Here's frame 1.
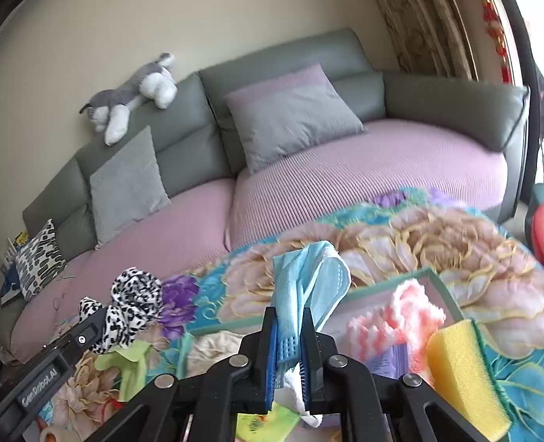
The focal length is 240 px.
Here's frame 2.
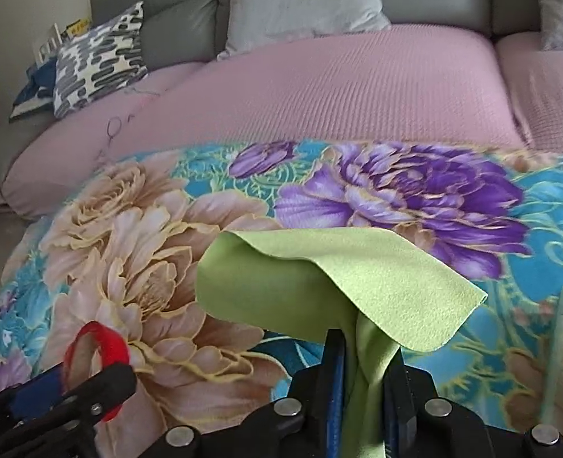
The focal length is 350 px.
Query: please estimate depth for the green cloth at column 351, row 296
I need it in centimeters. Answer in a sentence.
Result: From where the picture was taken, the green cloth at column 351, row 296 is about 10.9 centimetres away.
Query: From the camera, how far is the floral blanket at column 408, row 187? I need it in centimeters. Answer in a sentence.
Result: The camera depth at the floral blanket at column 408, row 187 is 27.1 centimetres.
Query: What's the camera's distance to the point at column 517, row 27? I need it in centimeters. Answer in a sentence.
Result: The estimated depth of the point at column 517, row 27 from the camera is 58.9 centimetres.
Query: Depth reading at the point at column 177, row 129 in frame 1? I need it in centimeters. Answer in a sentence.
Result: Measured from the camera, the point at column 177, row 129 in frame 1 is 95.8 centimetres away.
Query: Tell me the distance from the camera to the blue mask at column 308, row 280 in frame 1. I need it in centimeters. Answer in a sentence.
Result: The blue mask at column 308, row 280 in frame 1 lies at roughly 12.8 centimetres from the camera.
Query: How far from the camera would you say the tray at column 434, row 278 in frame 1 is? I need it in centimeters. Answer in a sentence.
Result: Seen from the camera, the tray at column 434, row 278 in frame 1 lies at a depth of 20.0 centimetres.
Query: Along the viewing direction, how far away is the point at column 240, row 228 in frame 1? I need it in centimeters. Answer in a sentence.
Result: The point at column 240, row 228 in frame 1 sits 53.6 centimetres from the camera.
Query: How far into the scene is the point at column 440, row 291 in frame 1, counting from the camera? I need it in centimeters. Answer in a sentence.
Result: In camera coordinates, the point at column 440, row 291 in frame 1 has a depth of 18.9 centimetres.
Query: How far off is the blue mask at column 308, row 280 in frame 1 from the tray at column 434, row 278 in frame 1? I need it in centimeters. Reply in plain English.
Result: Straight-line distance, the tray at column 434, row 278 in frame 1 to the blue mask at column 308, row 280 in frame 1: 16.3 centimetres.
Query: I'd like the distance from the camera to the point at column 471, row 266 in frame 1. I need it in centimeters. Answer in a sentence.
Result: The camera sees the point at column 471, row 266 in frame 1 at a depth of 20.4 centimetres.
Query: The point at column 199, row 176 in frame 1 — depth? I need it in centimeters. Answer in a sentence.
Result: The estimated depth of the point at column 199, row 176 in frame 1 from the camera is 95.1 centimetres.
